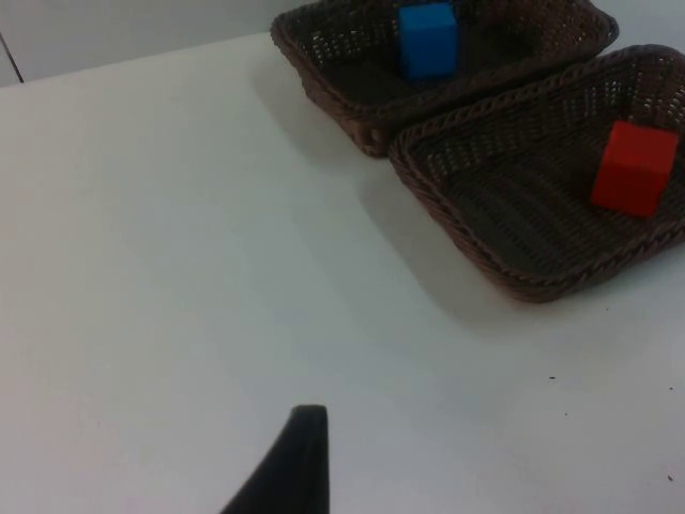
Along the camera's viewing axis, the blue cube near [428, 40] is 620 mm out.
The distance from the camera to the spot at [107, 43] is 698 mm.
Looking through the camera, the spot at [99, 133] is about 640 mm away.
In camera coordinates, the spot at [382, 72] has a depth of 663 mm.
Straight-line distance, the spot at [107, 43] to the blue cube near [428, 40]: 339 mm.
